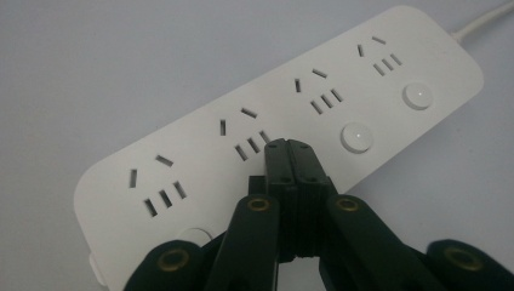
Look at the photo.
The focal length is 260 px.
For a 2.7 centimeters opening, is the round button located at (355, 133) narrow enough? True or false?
true
